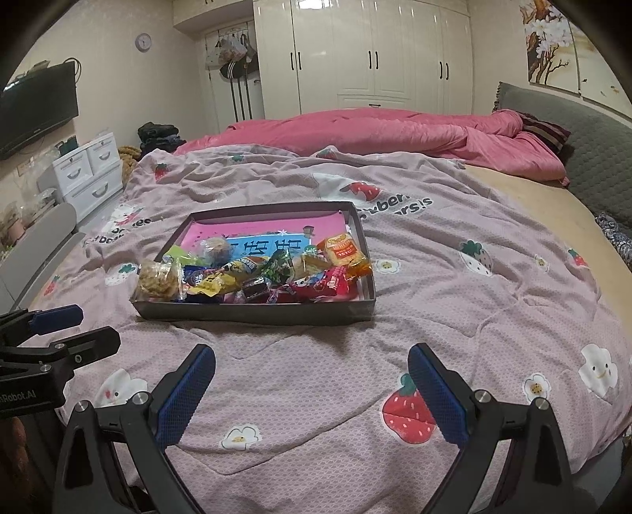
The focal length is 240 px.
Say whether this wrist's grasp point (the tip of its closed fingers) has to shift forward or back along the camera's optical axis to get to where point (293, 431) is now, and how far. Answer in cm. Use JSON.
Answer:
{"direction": "forward", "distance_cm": 4.2}

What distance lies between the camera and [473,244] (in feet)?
1.008

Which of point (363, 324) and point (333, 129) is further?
point (333, 129)

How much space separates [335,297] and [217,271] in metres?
0.134

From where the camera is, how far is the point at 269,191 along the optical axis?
50.4 cm

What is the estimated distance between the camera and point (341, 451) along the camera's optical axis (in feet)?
0.498

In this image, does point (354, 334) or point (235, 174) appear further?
point (235, 174)

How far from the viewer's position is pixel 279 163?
0.606 metres

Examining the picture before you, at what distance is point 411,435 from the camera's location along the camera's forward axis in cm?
14.3

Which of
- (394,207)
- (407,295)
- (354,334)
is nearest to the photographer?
(354,334)

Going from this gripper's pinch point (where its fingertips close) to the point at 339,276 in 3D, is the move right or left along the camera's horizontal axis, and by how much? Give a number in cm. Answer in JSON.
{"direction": "right", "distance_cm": 2.2}

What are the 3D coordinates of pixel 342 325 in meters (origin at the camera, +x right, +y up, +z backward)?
(0.031, -0.052, -0.256)

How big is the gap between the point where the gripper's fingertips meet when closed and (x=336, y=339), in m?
0.115

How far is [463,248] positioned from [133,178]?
3.031ft

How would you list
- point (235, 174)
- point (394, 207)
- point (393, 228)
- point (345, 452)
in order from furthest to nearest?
point (235, 174)
point (394, 207)
point (393, 228)
point (345, 452)

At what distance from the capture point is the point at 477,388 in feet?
0.569

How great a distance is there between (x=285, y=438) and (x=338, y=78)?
2.817m

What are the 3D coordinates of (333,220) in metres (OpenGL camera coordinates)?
(0.034, 0.094, -0.401)

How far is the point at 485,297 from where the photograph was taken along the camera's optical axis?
0.242m

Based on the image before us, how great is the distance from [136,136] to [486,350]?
2.620 meters

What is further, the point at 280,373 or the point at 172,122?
the point at 172,122

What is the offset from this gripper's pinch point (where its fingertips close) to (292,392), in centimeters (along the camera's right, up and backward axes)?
(-2.0, -6.7, -7.1)

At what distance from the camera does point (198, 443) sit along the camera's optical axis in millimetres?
157

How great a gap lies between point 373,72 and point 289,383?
282.5 centimetres

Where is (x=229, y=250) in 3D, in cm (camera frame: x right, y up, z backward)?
(-12.0, 3.8, -33.6)

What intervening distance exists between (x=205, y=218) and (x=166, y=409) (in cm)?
42.1

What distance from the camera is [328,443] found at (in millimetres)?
158
